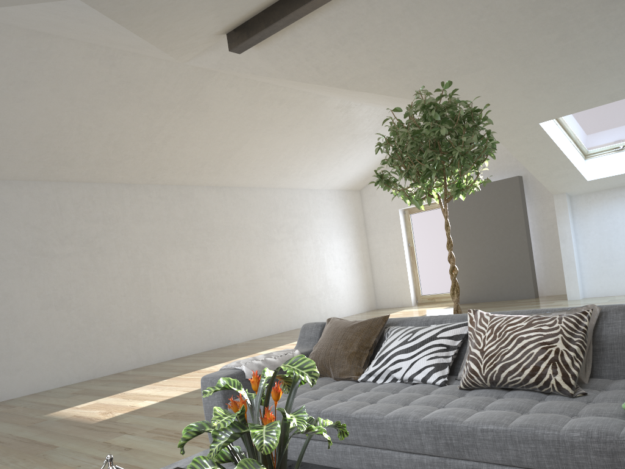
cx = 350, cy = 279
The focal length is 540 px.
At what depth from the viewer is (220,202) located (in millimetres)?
9499

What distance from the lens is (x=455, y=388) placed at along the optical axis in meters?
2.41

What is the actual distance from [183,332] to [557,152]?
246 inches

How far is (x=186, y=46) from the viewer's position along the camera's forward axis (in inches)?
218

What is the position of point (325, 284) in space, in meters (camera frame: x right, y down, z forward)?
(-0.52, 0.10, 11.32)

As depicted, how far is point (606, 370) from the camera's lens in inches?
89.2

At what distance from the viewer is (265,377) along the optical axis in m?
1.37

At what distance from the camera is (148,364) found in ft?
26.9

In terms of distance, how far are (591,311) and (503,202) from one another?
8.23 metres

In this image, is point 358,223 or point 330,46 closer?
point 330,46

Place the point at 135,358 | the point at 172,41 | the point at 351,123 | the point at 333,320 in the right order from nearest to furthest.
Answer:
the point at 333,320, the point at 172,41, the point at 135,358, the point at 351,123

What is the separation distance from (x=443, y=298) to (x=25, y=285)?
7.75m

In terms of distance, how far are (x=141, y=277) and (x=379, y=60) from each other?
480 cm

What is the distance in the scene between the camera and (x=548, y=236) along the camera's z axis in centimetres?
988

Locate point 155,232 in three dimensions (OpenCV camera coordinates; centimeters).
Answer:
(-304, -73, 850)

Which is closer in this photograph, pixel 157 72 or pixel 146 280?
pixel 157 72

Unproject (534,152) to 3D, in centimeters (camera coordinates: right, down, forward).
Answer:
(256, -177, 753)

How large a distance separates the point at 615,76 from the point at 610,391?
4987 mm

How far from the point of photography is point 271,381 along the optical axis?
1.35 m

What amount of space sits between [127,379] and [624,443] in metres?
6.62

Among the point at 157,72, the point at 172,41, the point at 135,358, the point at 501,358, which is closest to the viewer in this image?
the point at 501,358

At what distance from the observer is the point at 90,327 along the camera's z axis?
24.9 ft

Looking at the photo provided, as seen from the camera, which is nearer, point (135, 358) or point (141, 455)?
point (141, 455)
